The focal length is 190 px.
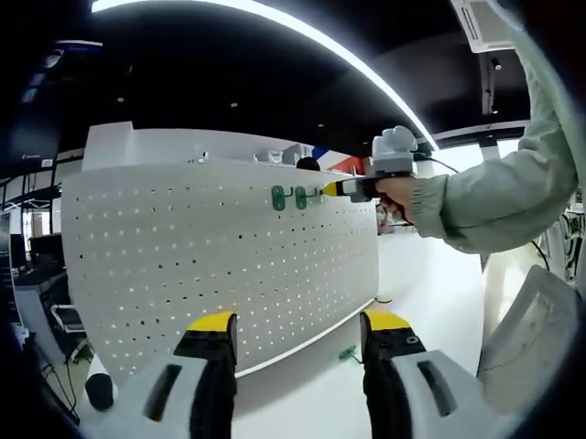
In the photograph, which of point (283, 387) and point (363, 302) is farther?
point (363, 302)

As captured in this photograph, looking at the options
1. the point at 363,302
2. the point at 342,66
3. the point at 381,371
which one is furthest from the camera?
the point at 342,66

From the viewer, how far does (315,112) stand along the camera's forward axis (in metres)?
2.802

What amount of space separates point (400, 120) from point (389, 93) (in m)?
1.533

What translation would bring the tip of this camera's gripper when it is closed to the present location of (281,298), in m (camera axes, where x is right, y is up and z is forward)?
(-0.026, -0.085, 0.207)

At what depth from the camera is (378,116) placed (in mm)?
3048

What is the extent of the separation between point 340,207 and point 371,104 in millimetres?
3195

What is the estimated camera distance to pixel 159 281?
8.16 inches

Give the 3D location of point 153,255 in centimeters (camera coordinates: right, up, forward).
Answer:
(-19.2, -4.3, 20.5)

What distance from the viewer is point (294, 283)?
0.350m

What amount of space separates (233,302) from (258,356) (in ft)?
0.414

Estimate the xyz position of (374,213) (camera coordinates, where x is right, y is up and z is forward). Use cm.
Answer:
(23.3, 3.0, 54.9)

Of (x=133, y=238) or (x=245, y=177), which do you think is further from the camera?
(x=245, y=177)

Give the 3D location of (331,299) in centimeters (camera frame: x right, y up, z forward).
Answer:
(8.0, -17.4, 41.6)

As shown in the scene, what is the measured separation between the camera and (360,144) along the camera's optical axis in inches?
165.70

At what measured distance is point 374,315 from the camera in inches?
3.94

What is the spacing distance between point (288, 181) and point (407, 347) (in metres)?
0.321

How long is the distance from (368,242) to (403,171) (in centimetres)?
29.6

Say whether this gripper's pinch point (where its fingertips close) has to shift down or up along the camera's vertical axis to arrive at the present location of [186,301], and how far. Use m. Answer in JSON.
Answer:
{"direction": "down", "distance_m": 0.061}

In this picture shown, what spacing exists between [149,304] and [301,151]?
3140mm

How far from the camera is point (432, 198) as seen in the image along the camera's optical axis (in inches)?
8.47

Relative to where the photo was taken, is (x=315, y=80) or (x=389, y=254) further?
(x=315, y=80)

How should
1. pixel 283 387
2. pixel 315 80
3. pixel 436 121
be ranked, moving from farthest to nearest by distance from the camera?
pixel 436 121 > pixel 315 80 > pixel 283 387

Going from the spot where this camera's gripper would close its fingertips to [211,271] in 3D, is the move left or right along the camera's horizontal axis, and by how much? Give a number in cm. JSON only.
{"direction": "left", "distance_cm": 12.2}

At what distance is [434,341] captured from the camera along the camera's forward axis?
26.7 centimetres

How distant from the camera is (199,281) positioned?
244 mm

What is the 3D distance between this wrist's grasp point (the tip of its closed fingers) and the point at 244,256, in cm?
18.5
